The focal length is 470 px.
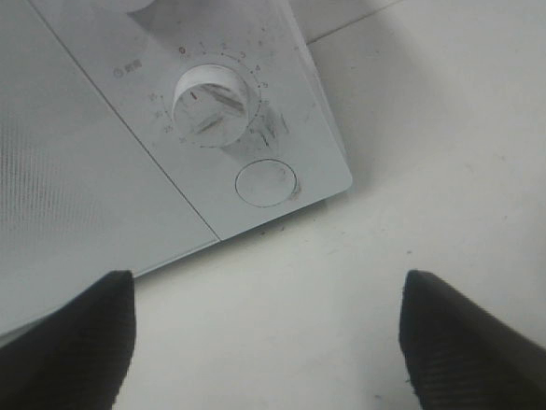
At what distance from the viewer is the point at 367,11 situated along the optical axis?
1.594 feet

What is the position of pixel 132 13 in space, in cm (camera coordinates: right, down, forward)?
(-6.3, -8.5, 20.4)

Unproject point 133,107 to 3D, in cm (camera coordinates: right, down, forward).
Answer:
(-7.0, -4.9, 23.4)

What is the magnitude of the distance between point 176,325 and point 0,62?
0.569 ft

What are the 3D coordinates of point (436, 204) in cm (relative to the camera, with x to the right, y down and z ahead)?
(9.3, -0.1, 26.7)

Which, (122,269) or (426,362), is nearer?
(426,362)

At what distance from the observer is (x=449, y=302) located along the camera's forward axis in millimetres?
100

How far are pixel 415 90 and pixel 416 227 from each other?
0.451 ft

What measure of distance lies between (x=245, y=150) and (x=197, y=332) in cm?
11.2

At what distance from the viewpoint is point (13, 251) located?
0.289m

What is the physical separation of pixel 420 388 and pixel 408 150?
0.718ft

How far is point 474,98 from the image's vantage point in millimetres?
318

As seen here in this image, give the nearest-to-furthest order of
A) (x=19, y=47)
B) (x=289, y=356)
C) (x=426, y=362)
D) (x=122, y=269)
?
(x=426, y=362) → (x=19, y=47) → (x=289, y=356) → (x=122, y=269)

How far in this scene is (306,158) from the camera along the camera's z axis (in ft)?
0.866

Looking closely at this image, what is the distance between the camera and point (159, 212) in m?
0.282

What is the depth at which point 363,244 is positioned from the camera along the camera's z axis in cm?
27.0

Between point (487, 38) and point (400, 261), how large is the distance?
21.8 centimetres

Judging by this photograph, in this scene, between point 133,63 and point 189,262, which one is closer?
point 133,63

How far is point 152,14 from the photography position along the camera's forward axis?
0.670ft

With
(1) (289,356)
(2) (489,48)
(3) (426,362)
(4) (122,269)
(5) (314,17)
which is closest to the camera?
(3) (426,362)

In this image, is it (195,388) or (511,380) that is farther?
(195,388)

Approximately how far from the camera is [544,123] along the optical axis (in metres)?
0.276

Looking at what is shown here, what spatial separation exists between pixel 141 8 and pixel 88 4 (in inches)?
1.14
